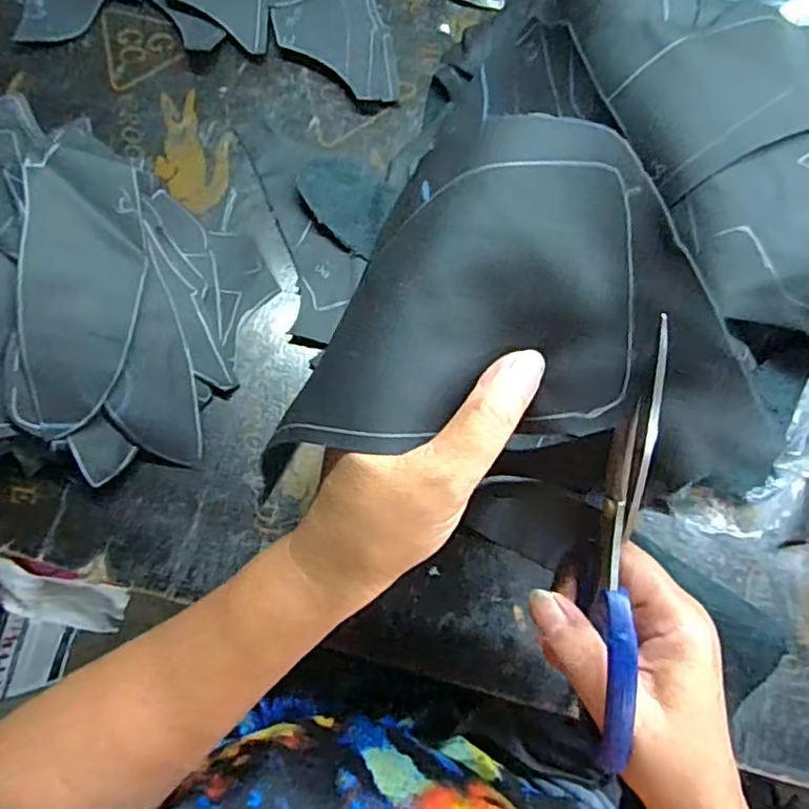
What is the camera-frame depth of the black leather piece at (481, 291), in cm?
23.4
